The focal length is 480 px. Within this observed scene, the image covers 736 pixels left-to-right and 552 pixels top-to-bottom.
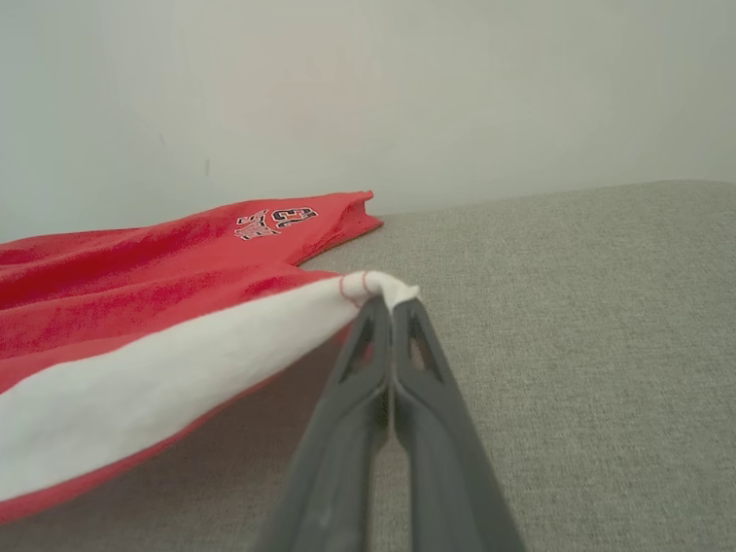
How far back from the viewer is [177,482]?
0.206m

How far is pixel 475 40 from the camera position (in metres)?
0.405

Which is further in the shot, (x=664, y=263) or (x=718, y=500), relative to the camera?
(x=664, y=263)

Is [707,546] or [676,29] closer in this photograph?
[707,546]

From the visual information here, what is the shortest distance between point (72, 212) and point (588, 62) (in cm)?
55.2

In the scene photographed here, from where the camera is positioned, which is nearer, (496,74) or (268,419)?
(268,419)

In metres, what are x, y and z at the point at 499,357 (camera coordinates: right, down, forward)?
(0.064, 0.040, 0.227)

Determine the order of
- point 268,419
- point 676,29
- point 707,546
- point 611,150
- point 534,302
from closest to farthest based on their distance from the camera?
point 707,546 → point 268,419 → point 534,302 → point 676,29 → point 611,150

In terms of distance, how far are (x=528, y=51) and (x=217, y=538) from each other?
16.39 inches

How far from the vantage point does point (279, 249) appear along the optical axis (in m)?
0.351

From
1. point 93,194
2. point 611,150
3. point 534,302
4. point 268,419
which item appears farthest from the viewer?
point 93,194

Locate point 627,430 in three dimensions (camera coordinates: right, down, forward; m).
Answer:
(0.107, 0.063, 0.183)

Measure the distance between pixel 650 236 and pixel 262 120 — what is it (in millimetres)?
354

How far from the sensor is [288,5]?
411mm

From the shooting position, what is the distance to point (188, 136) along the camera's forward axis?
0.489 m

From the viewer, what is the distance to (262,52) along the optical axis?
17.13 inches

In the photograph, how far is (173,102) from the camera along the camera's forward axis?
0.472m

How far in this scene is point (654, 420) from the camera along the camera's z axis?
184mm

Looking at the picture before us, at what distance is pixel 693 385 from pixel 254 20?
1.389 feet

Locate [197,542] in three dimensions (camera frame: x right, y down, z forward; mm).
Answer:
(-66, 103, 182)

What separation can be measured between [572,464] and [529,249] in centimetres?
15.8

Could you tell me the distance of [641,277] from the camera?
10.32 inches

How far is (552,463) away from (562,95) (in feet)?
1.157
